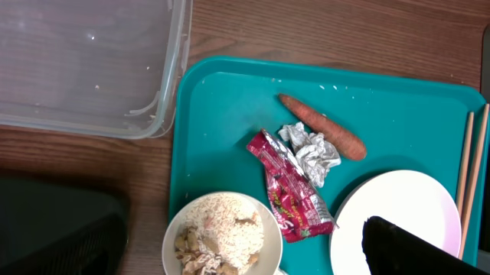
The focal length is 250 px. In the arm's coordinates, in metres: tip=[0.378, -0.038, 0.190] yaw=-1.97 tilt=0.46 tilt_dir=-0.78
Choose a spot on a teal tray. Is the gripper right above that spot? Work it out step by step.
Teal tray: pixel (403, 113)
Where the gripper would land: (214, 163)
Offset right in the picture ~ 0.252 m
Offset up in the picture ~ 0.063 m
Picture right, in the arm's axes = (cos(yaw), sin(yaw)) = (cos(-1.97), sin(-1.97)) = (-0.389, -0.921)
Picture up, in the arm's axes = (-sin(yaw), cos(yaw)) = (0.921, -0.389)
Move = offset right * picture right + offset up * picture up = 0.252 * (-0.389, -0.921) + 0.063 * (0.921, -0.389) = (-0.040, -0.257) m
Target = tip + move = (0.378, -0.038) + (-0.040, -0.257) = (0.338, -0.295) m
Distance to move = sqrt((-0.040)**2 + (-0.257)**2) = 0.260 m
Lined up (within 0.02 m)? 0.260 >= 0.02, so no
